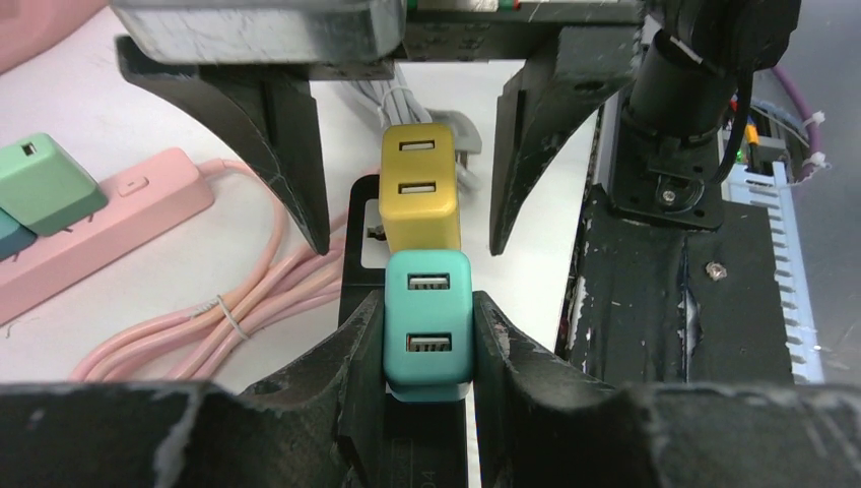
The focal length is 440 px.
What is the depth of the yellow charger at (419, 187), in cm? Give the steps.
Actual size: about 2.5 cm
Opposite edges: (380, 190), (456, 185)
Size in pixels = sqrt((456 - 380)^2 + (190 - 185)^2) = 76 px
Distance = focal length * actual size / size in pixels = 440 * 2.5 / 76 = 14.5 cm
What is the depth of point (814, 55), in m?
0.380
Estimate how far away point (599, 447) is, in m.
0.032
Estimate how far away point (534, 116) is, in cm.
13.6
